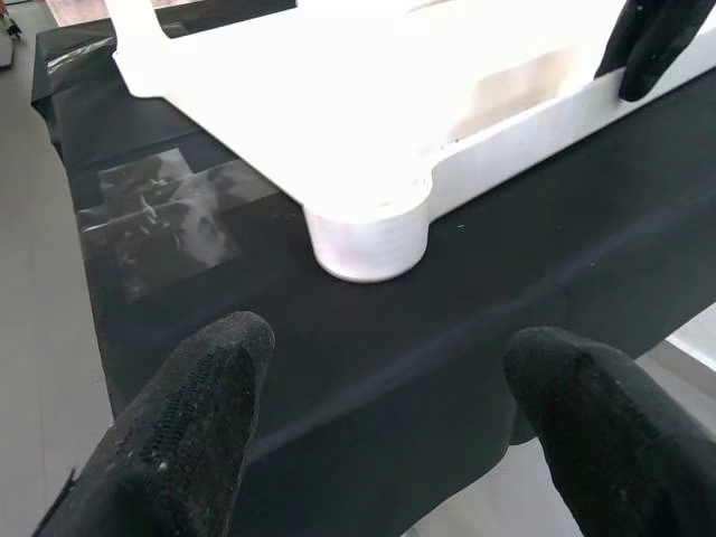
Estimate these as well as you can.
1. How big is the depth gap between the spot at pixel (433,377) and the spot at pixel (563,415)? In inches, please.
Around 3.6 in, I think.
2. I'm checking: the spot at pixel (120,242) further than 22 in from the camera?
no
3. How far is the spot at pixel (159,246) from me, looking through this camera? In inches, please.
9.0 in.
